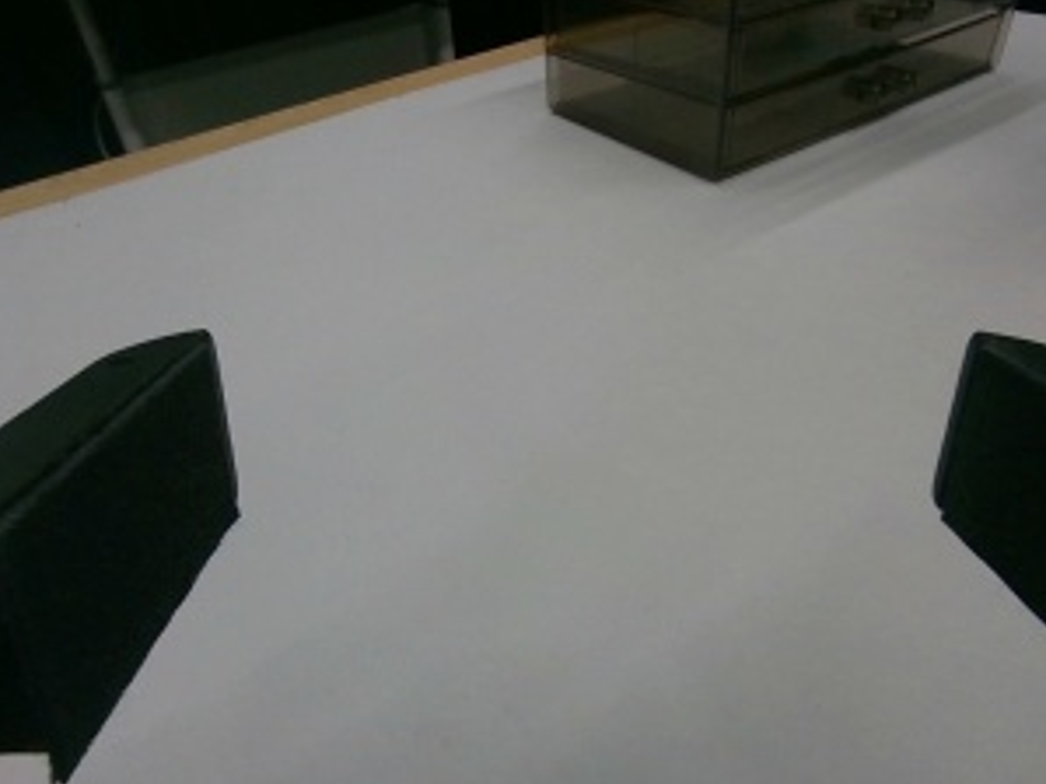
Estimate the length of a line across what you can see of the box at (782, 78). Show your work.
Actual size: about 25.3 cm
Edge pixels: (547, 78), (967, 78)
Size in pixels = 967 - 547 = 420 px
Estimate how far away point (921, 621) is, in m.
0.173
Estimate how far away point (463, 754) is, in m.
0.156
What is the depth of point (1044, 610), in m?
0.080
